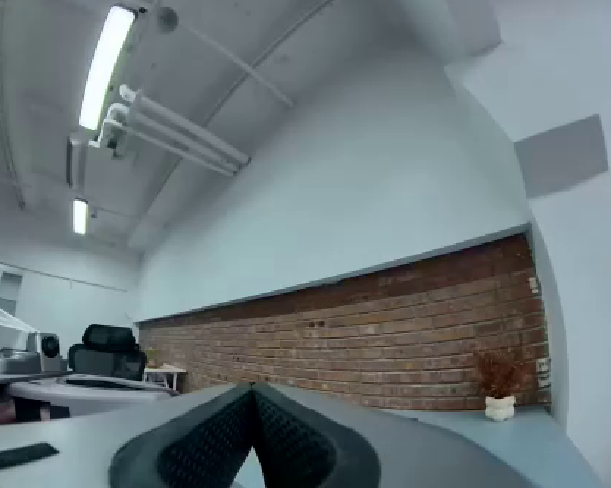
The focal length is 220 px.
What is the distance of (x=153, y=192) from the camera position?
2.74m

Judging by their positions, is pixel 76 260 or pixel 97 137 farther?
pixel 76 260

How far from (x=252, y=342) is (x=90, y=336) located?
116.9 cm

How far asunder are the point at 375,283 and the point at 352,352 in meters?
0.38

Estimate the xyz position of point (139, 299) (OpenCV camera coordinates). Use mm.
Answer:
(-3261, 1055, 3498)

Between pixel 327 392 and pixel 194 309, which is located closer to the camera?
pixel 327 392

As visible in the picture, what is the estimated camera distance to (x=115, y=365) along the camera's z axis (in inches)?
36.50

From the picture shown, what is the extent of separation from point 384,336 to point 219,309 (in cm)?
151.6

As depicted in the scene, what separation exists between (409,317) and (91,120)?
2796 millimetres

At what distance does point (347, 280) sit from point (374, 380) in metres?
0.54

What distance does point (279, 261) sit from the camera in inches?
57.08

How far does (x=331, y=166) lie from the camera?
142.2cm

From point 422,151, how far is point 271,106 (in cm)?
156.7

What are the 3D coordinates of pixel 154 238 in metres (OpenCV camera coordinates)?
(-2.931, -0.191, 3.706)

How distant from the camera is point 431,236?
939 millimetres

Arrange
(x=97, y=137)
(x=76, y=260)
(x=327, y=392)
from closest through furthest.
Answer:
(x=327, y=392), (x=97, y=137), (x=76, y=260)

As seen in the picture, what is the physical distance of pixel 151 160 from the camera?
89.33 inches

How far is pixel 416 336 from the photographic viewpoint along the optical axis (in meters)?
0.94

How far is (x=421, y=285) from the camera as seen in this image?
3.335 ft

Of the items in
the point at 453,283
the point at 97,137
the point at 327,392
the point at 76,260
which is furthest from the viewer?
the point at 76,260

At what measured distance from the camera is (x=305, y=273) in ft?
4.22

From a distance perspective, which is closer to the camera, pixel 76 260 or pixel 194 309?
pixel 194 309

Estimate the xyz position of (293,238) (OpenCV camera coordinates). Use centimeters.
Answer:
(-7.3, -3.8, 143.0)
